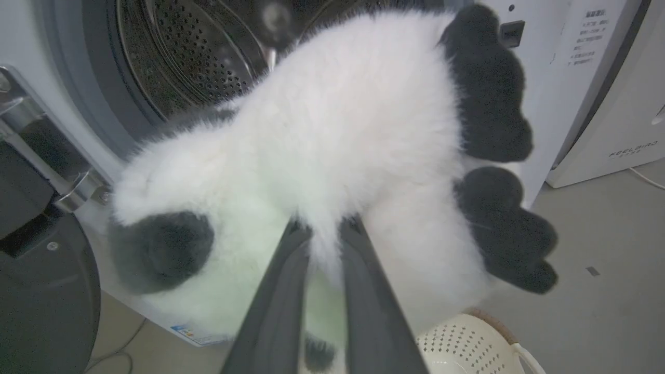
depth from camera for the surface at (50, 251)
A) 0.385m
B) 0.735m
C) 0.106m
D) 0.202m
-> D) 0.202m
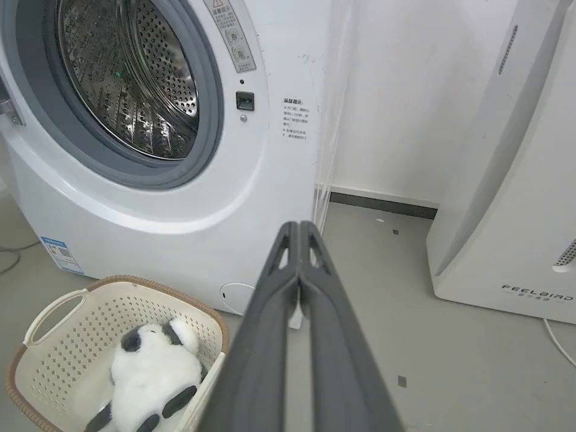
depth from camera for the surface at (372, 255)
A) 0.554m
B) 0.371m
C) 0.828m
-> C) 0.828m
